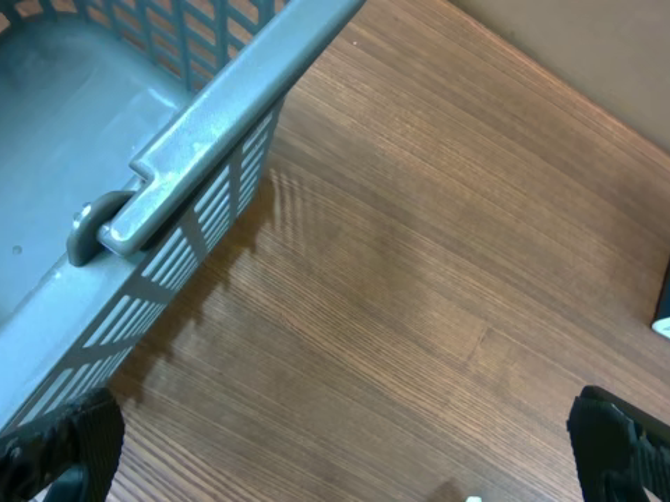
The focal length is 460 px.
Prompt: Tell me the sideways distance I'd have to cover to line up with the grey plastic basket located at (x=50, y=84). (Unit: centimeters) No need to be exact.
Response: left 24

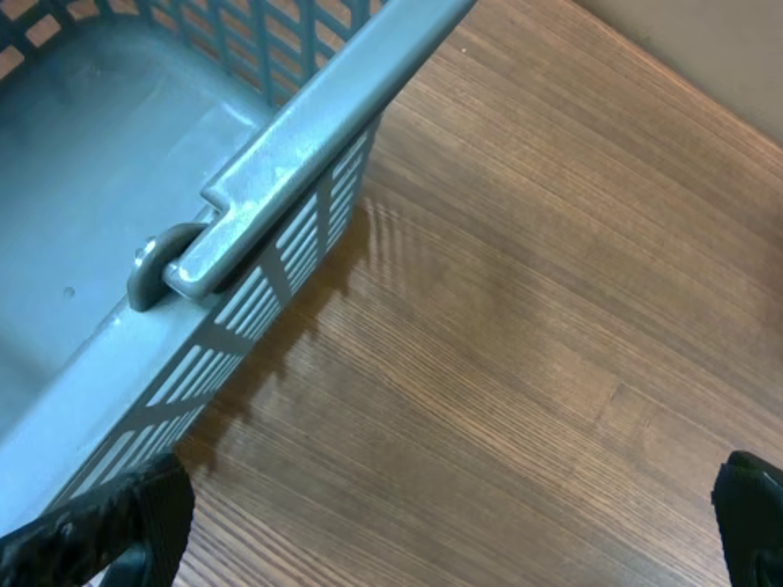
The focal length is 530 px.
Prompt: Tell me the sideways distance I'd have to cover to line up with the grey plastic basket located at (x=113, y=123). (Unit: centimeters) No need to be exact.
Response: left 23

